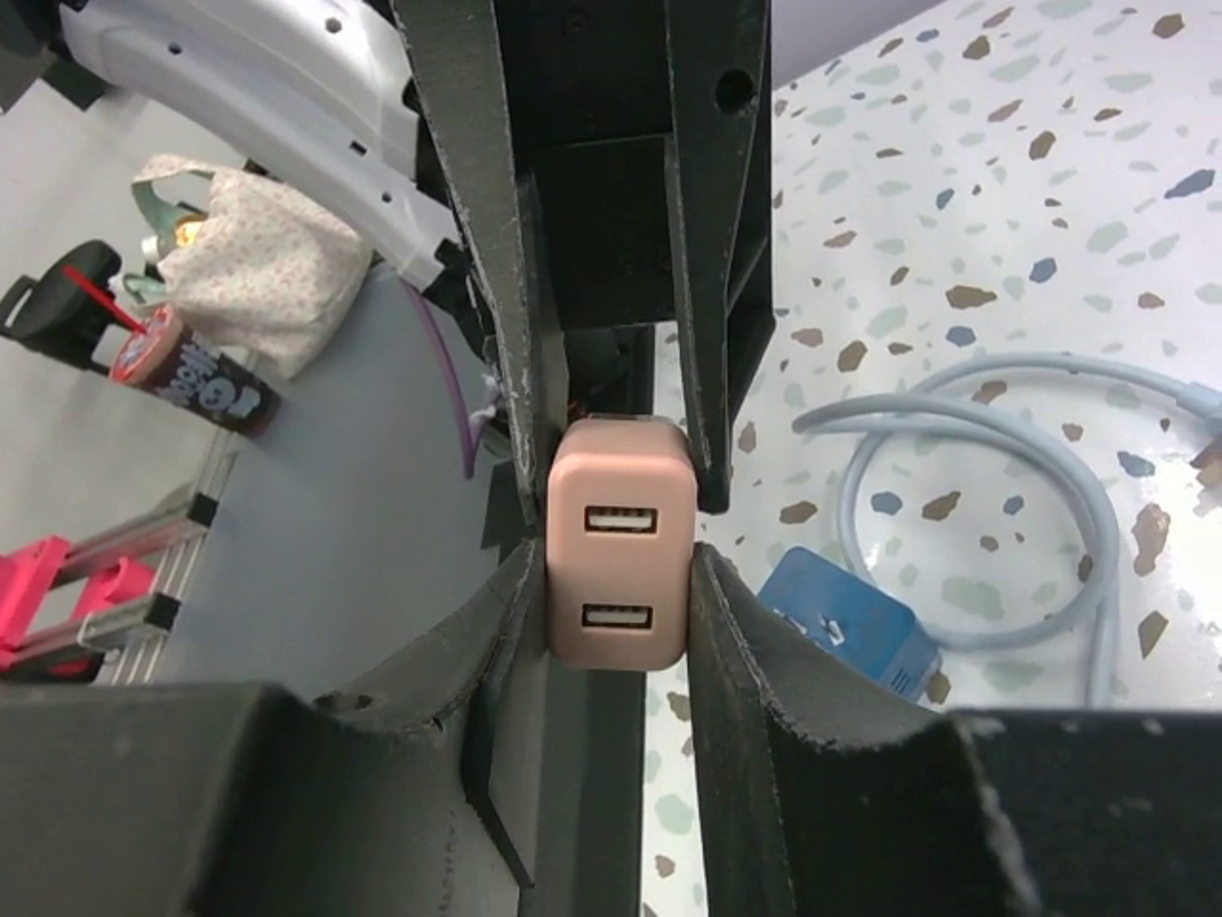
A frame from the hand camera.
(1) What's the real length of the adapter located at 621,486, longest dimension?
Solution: 4.6 centimetres end to end.
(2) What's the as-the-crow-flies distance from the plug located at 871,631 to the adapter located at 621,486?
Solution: Roughly 18.7 centimetres.
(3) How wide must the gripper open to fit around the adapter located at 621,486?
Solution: I'd put it at 2.5 centimetres.
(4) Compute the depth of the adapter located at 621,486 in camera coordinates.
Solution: 12.7 centimetres from the camera.
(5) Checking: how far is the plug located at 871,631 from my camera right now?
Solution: 27.8 centimetres or so.
